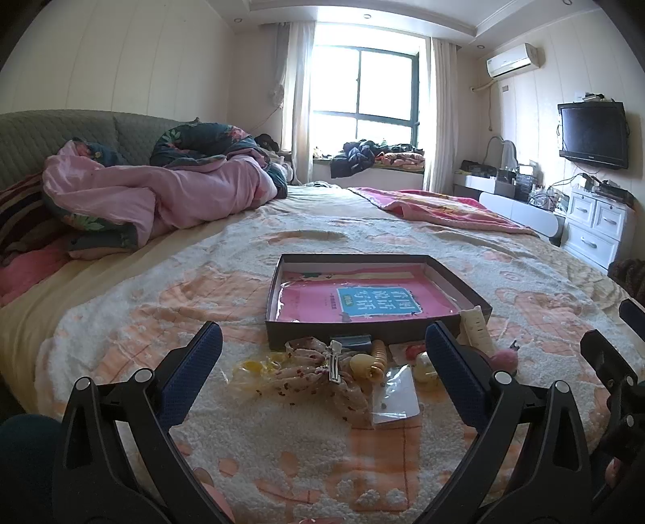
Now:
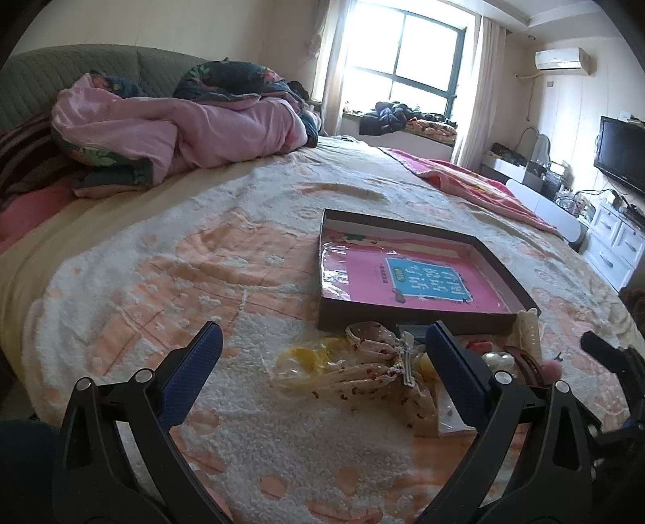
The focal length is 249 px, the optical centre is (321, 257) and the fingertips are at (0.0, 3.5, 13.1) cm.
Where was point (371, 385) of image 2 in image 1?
[300, 382]
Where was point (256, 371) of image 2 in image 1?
[217, 380]
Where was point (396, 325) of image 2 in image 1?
[330, 337]
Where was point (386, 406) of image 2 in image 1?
[319, 401]
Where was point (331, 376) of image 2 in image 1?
[270, 377]
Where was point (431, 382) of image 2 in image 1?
[366, 381]
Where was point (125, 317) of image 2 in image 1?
[121, 348]
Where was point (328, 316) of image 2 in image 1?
[274, 336]
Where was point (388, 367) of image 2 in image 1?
[315, 368]
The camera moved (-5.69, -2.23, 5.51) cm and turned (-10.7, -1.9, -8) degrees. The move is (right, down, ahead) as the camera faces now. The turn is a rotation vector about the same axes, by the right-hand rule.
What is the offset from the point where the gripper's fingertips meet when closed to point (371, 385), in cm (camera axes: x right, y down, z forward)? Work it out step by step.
Match in image 1: (300, 382)
Lens distortion: too large to triangulate
Depth: about 15.0 cm
Right of the camera: about 3.3 cm
Down from the camera: about 8.7 cm
Offset = (right, down, depth) - fingertips = (3.3, 8.7, 15.0) - (0.0, 3.5, 13.1) = (3.3, 5.2, 1.9) cm
Between the fingers? no
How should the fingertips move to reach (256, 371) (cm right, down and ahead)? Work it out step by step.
Match in image 1: (217, 380)
Lens distortion: too large to triangulate
Depth: about 17.4 cm
Right of the camera: about -5.1 cm
Down from the camera: about 8.8 cm
Offset = (right, down, depth) - fingertips = (-5.1, 8.8, 17.4) - (0.0, 3.5, 13.1) = (-5.1, 5.3, 4.3) cm
Between the fingers? no
